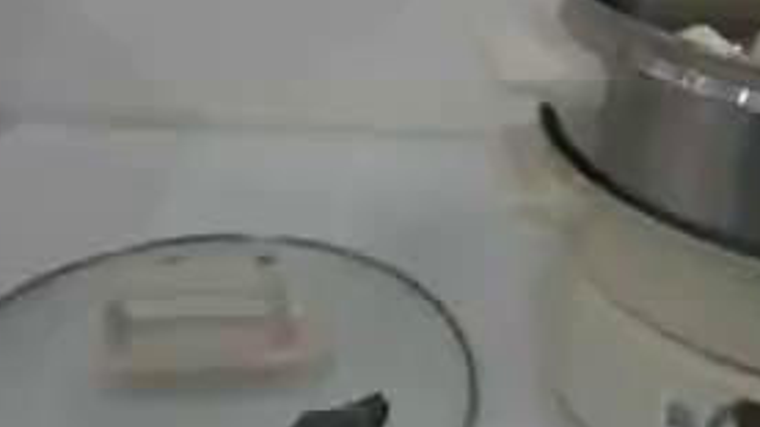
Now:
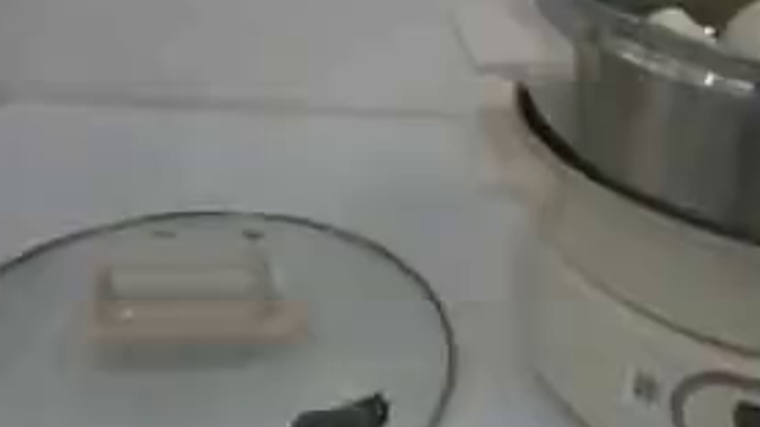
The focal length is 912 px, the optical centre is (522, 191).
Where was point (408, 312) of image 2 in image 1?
[426, 339]
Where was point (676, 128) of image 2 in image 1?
[708, 147]
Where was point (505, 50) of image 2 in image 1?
[529, 68]
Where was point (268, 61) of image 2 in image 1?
[280, 83]
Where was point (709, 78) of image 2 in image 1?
[742, 95]
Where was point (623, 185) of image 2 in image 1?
[652, 208]
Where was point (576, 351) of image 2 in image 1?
[602, 379]
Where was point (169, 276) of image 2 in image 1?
[182, 303]
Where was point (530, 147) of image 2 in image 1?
[555, 168]
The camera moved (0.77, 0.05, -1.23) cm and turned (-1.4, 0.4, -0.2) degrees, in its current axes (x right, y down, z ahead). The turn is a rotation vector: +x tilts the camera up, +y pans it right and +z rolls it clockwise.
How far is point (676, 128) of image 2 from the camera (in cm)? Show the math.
Match in image 1: (708, 147)
Lens distortion: small
With the camera's turn undone = (708, 147) rotated by (1.4, -0.4, 0.2) degrees = (702, 125)
Parallax in x = 702 - 676 = 26 px
Pixels from centre = 702 - 522 = 180 px
Depth = (focal length * move right - pixels from centre * move ahead) / parallax = (912 * 0.77 - 180 * (-1.23)) / 26 = (702.24 - (-221.4)) / 26 = 923.64 / 26 = 35.5 cm
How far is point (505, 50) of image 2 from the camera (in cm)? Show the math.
Match in image 1: (529, 68)
Lens distortion: small
With the camera's turn undone = (529, 68) rotated by (1.4, -0.4, 0.2) degrees = (523, 45)
Parallax in x = 523 - 505 = 18 px
Pixels from centre = 523 - 522 = 1 px
Depth = (focal length * move right - pixels from centre * move ahead) / parallax = (912 * 0.77 - 1 * (-1.23)) / 18 = (702.24 - (-1.23)) / 18 = 703.47 / 18 = 39.1 cm
